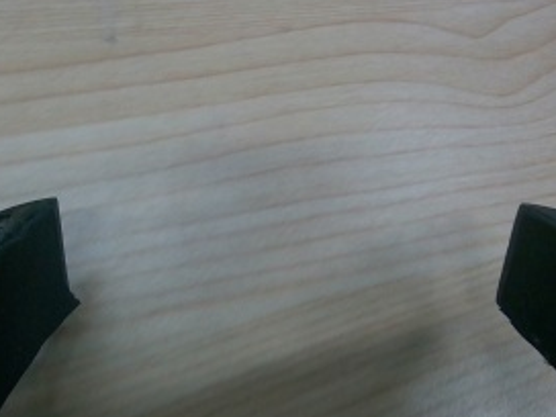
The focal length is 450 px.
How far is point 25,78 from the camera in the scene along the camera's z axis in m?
0.119

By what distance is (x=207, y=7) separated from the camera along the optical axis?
0.141 metres

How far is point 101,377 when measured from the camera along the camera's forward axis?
9.2cm

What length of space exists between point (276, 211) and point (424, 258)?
1.54 inches

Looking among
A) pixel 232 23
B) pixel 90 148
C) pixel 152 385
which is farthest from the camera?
pixel 232 23

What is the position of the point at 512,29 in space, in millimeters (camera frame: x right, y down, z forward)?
(80, -62, 159)

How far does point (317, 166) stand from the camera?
0.401 feet

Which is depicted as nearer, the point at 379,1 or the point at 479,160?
the point at 479,160

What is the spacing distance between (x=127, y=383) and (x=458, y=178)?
10.1 centimetres

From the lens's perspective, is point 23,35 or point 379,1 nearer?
point 23,35

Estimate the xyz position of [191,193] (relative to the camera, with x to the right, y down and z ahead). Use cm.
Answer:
(-2.2, -0.4, 11.3)

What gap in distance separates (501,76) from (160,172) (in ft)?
0.371

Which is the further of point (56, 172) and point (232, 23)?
point (232, 23)

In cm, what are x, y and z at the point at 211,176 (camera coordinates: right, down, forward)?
(-1.8, -0.8, 11.6)

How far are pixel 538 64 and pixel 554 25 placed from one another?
0.023m

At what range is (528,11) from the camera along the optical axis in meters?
0.164

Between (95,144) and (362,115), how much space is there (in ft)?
0.250

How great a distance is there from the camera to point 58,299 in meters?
0.081

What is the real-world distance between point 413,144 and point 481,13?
0.217 feet

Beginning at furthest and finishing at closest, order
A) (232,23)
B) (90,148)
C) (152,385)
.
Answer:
(232,23) > (90,148) > (152,385)

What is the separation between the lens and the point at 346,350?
4.05 inches

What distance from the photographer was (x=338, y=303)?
10.7 cm

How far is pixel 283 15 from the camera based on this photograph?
14.4cm
